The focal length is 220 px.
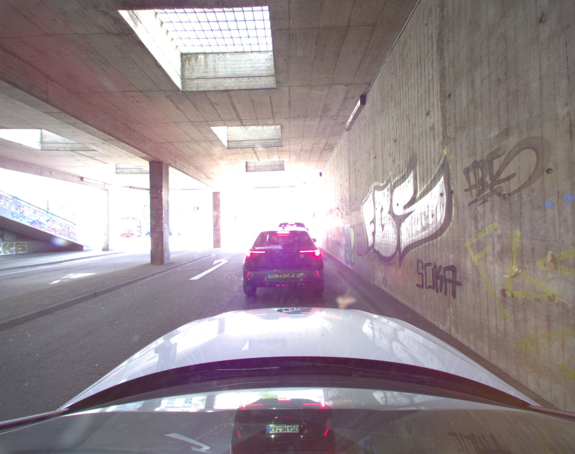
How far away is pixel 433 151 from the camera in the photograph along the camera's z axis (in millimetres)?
3049

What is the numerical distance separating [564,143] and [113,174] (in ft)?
56.1

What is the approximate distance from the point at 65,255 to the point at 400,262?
18.6 metres

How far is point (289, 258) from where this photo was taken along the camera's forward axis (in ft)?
14.3

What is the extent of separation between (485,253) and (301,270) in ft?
9.58

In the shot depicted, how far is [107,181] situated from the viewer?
14757 millimetres

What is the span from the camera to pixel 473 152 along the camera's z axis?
7.86ft

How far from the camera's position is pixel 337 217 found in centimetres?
927

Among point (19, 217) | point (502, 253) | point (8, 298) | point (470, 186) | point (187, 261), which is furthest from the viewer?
point (19, 217)

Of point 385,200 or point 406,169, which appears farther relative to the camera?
point 385,200

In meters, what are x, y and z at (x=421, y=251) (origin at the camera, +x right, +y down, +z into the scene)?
(2.04, 0.40, 3.38)

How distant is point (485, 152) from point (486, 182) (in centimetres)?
31

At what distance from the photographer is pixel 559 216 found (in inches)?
65.0

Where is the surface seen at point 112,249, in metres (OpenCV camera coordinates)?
(-13.20, 1.76, 15.87)

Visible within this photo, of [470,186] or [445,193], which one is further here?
[445,193]

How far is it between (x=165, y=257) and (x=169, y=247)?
17.8 inches

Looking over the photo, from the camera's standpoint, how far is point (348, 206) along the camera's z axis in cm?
749

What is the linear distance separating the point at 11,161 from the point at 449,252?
17469mm

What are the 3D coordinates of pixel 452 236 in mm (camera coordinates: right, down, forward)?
(2049, 140, 2736)

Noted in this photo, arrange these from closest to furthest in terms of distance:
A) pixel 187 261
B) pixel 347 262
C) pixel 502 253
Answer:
pixel 502 253 → pixel 347 262 → pixel 187 261

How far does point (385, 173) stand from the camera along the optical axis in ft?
15.2

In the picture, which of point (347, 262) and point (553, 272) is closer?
point (553, 272)

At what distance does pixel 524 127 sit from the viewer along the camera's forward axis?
1876 millimetres
